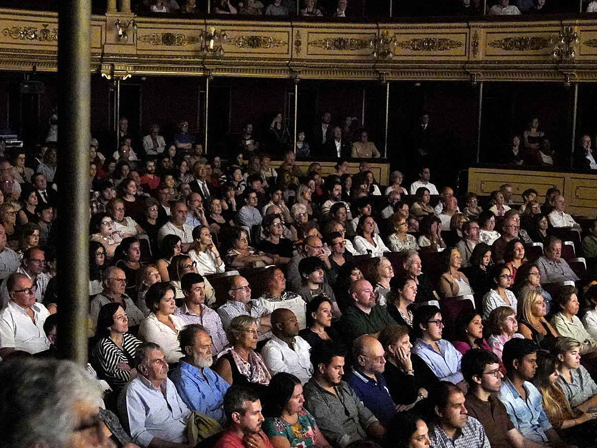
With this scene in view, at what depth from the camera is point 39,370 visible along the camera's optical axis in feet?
6.00

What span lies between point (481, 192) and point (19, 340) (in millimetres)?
11641

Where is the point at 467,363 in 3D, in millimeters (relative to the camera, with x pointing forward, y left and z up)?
(6194, -963, -803)

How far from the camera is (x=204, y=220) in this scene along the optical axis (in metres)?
11.1

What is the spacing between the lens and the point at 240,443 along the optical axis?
474 centimetres

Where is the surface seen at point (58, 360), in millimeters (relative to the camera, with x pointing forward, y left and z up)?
(1879, 435, -247)

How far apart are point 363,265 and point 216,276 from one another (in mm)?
1309

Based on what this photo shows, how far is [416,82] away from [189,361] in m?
13.2

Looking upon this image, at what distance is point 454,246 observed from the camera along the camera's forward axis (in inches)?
389

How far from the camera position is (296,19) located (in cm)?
1827

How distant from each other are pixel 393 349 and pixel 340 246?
7.76 ft

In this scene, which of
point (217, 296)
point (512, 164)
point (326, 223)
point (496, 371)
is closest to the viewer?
point (496, 371)

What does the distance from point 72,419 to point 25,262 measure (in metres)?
6.07

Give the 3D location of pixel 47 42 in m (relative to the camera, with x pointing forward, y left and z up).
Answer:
(16.72, 4.04, 2.93)

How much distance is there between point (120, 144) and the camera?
56.7 feet

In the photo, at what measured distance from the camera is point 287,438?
17.7 ft

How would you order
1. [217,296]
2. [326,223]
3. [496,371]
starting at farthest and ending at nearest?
[326,223]
[217,296]
[496,371]

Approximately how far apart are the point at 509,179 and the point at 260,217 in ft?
18.9

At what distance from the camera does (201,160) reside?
15.8 meters

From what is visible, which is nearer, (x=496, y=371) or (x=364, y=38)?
(x=496, y=371)

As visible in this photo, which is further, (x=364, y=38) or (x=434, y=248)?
(x=364, y=38)

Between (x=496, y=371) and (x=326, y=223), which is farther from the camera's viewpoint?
(x=326, y=223)

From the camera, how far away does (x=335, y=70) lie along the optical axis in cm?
1826
